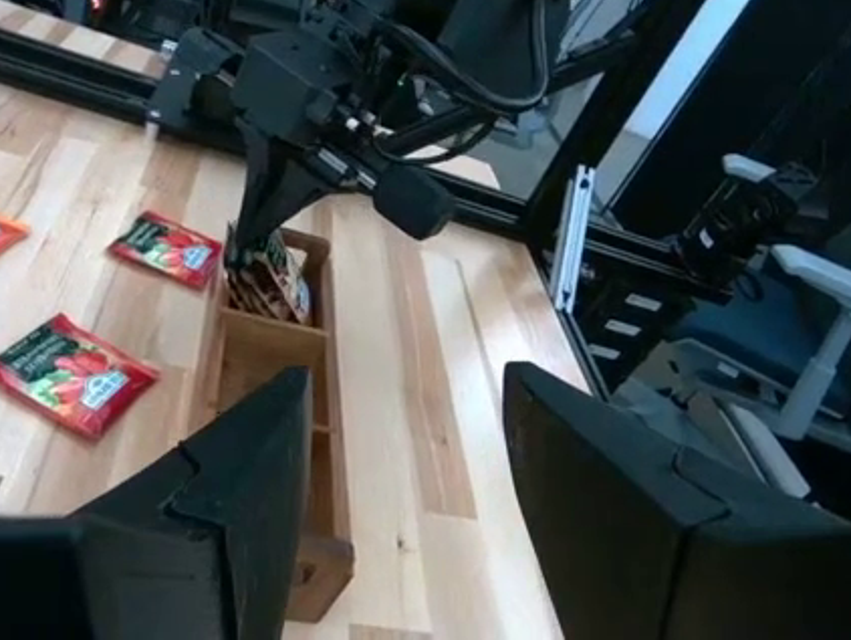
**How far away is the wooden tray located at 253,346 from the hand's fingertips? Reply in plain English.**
Distance from the fingertips to the wooden tray located at 253,346: 312 mm.

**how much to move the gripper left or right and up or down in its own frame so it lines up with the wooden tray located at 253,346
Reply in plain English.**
The alignment correction needed for the wooden tray located at 253,346 in the gripper's own frame is 74 mm to the left and 123 mm down.

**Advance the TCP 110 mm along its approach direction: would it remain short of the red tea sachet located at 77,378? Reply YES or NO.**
YES

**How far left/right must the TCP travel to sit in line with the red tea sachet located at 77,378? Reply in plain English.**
To line the gripper up with the red tea sachet located at 77,378, it needs to move 169 mm to the left.

